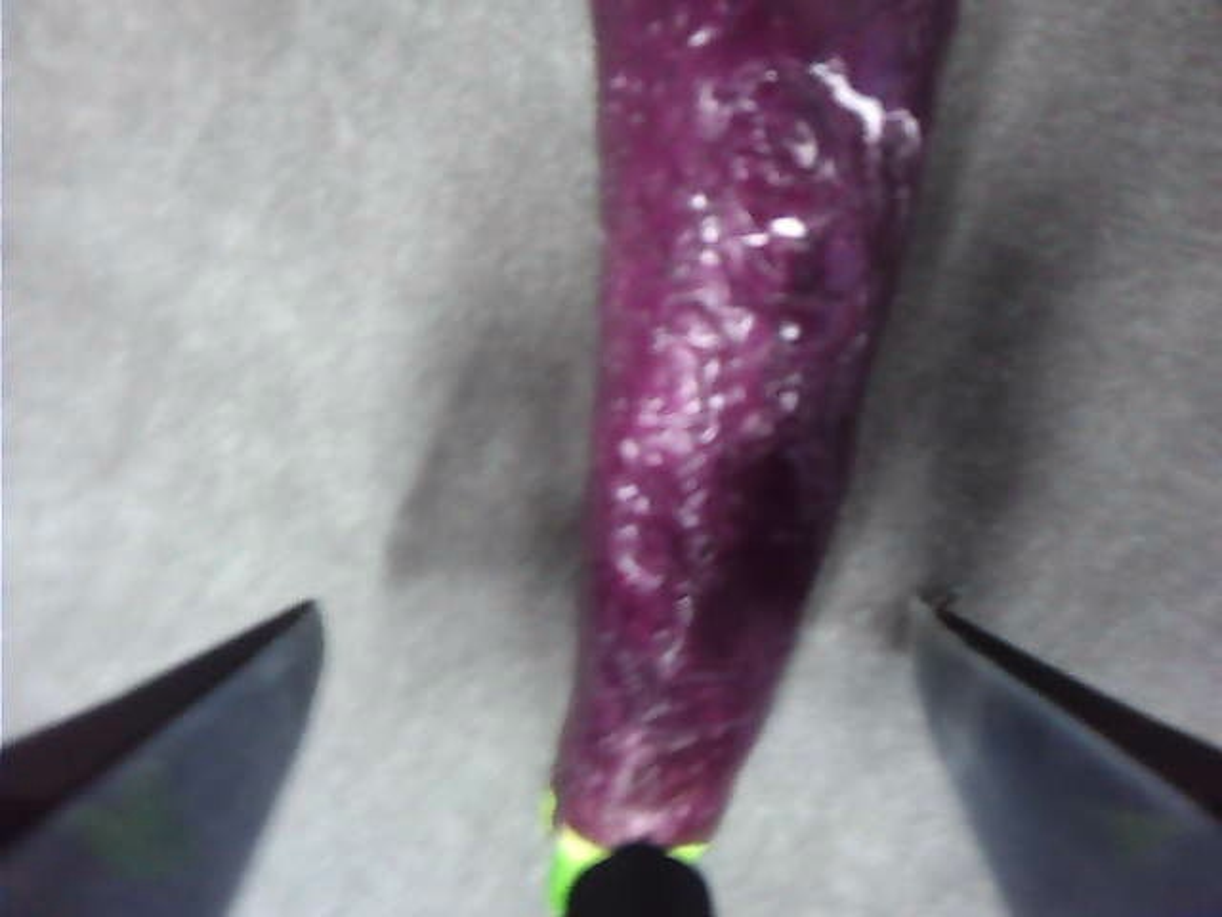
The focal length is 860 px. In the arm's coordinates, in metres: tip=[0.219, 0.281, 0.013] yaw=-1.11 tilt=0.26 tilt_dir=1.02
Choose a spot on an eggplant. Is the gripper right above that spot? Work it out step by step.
Eggplant: at (766, 123)
Spot straight below the gripper: (625, 622)
Offset right in the picture ≈ 0.018 m
Offset up in the picture ≈ 0.066 m
Picture right, in the arm's axes = (cos(yaw), sin(yaw)) = (cos(-1.11), sin(-1.11)) = (0.445, -0.896)
Picture up, in the arm's axes = (-sin(yaw), cos(yaw)) = (0.896, 0.445)
Move = offset right × picture right + offset up × picture up = 0.018 × (0.445, -0.896) + 0.066 × (0.896, 0.445) = (0.067, 0.013) m
New position = tip + move = (0.219, 0.281) + (0.067, 0.013) = (0.286, 0.294) m
Length of the move = √(0.067² + 0.013²) = 0.068 m
Lined up (within 0.02 m)? 0.068 ≥ 0.02, so no
